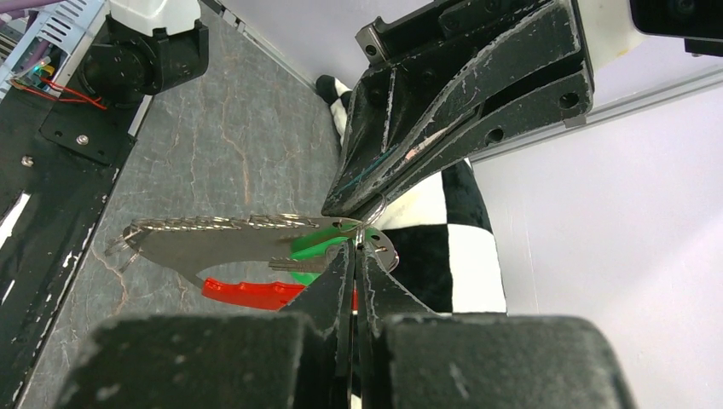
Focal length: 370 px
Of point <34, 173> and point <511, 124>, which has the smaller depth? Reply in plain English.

The closer one is point <511, 124>.

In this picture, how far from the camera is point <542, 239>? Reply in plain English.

About 81.4 cm from the camera.

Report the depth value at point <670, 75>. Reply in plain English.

74.1 cm.

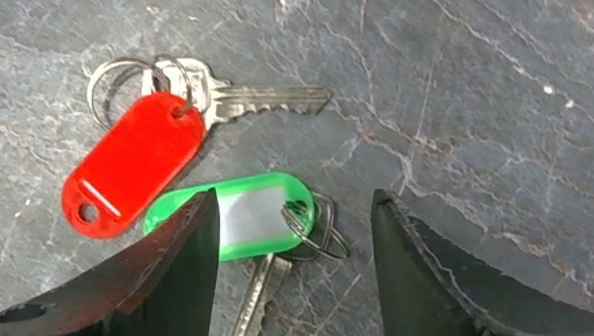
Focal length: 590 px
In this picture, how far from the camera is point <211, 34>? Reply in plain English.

About 16.6 cm from the camera.

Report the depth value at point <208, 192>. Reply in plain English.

14.9 cm.

